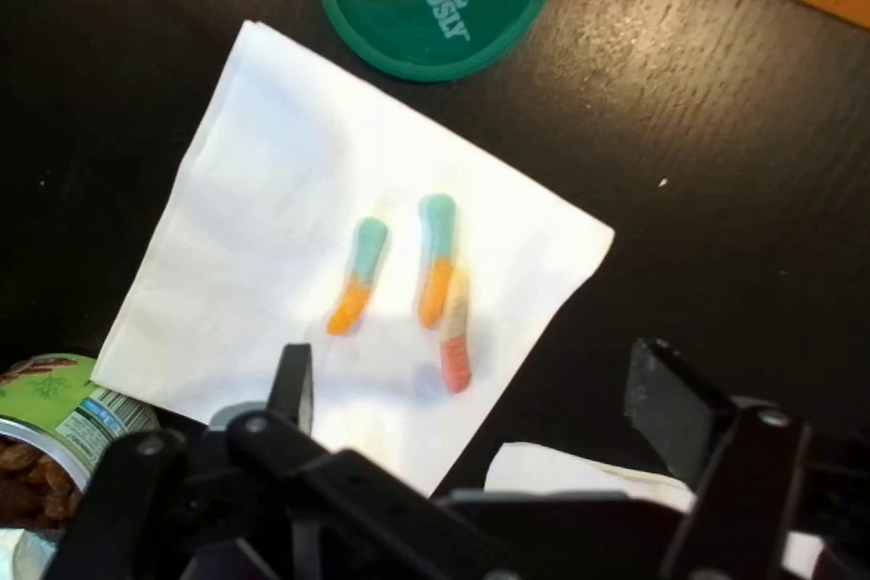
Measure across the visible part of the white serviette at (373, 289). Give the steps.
True span ≈ 16.7 cm
Opposite edges: (169, 199), (526, 356)
Span in pixels = √((526 - 169)² + (356 - 199)²) = 390 px
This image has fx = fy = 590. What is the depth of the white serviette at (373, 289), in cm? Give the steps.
Distance from the camera = focal length × true span / span in pixels = 590 × 16.7 / 390 = 25.3 cm
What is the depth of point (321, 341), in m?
0.26
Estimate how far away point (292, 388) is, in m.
0.13
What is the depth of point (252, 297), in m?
0.26
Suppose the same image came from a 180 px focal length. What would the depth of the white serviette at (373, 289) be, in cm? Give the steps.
Distance from the camera = focal length × true span / span in pixels = 180 × 16.7 / 390 = 7.7 cm
